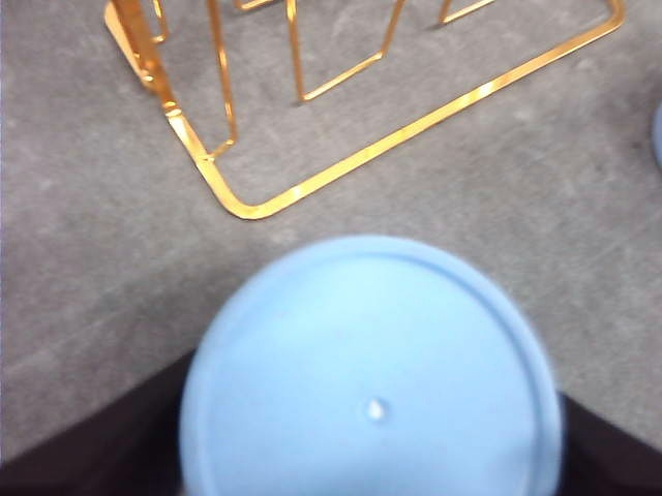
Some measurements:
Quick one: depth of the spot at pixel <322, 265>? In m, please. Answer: ~0.081 meters.
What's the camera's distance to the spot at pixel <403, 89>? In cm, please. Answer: ~21.9 centimeters.
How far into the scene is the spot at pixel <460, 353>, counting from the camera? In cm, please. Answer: ~8.0 centimeters.
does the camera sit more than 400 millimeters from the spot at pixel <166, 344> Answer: No.
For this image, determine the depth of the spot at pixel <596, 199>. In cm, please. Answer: ~20.9 centimeters.
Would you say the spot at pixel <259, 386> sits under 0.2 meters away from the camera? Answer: Yes.
